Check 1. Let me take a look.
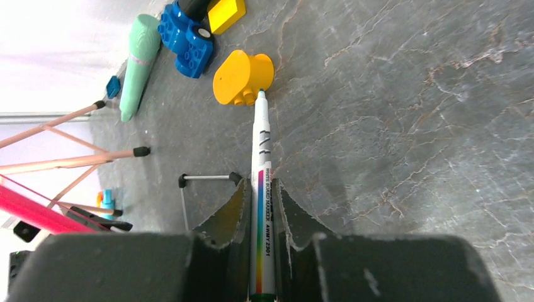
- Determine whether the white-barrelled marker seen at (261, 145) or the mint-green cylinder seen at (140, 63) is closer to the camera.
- the white-barrelled marker
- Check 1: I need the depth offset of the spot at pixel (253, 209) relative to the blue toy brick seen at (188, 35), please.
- approximately -196 millimeters
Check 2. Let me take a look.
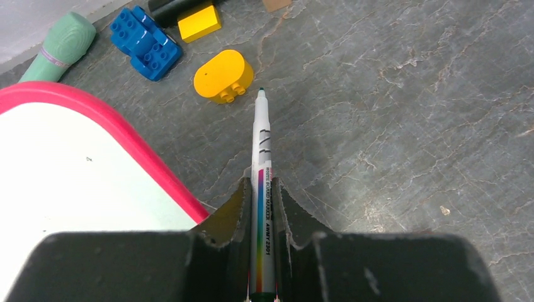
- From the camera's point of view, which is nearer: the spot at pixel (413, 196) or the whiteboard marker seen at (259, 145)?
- the whiteboard marker seen at (259, 145)
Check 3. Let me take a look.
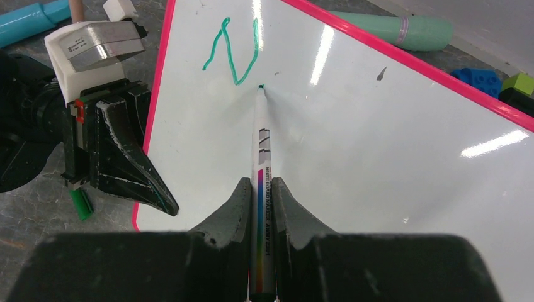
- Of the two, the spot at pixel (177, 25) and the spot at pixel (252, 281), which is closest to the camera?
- the spot at pixel (252, 281)
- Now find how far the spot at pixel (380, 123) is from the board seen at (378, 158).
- approximately 25 millimeters
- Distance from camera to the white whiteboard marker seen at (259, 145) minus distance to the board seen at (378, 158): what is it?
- approximately -35 millimeters
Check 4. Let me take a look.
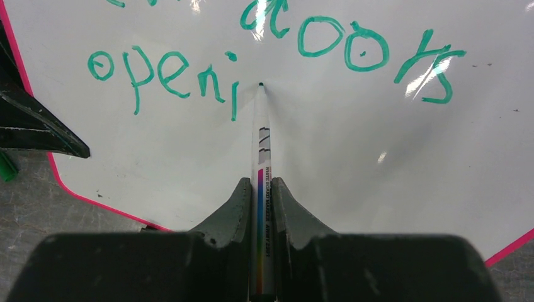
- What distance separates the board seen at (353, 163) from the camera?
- approximately 199 millimeters
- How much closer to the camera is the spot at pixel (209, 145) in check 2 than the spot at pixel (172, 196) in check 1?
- 143 millimeters
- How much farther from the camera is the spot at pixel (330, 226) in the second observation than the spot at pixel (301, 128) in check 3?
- 97 millimeters
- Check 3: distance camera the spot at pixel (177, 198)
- approximately 264 millimeters
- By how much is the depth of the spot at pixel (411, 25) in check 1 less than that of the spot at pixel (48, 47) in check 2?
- 180 millimeters
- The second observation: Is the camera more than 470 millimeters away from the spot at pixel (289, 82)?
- no
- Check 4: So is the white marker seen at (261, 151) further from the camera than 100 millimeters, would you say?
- yes
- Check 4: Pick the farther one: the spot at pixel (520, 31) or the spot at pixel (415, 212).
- the spot at pixel (415, 212)
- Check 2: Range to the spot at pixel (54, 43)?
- approximately 353 millimeters
